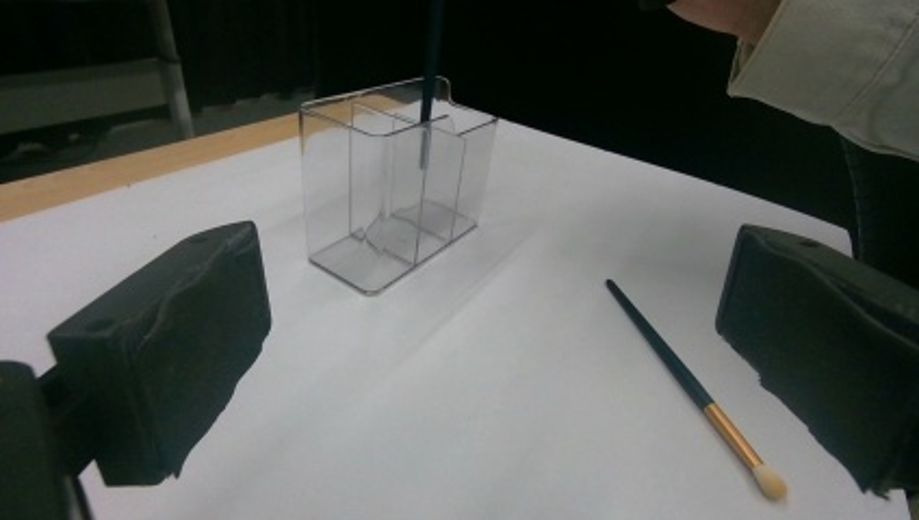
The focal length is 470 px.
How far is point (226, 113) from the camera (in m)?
2.324
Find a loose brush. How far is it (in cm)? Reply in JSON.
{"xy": [683, 375], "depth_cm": 25.7}
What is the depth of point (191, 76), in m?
2.142
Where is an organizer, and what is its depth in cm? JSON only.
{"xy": [395, 196], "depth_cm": 26.2}
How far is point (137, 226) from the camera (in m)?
0.316
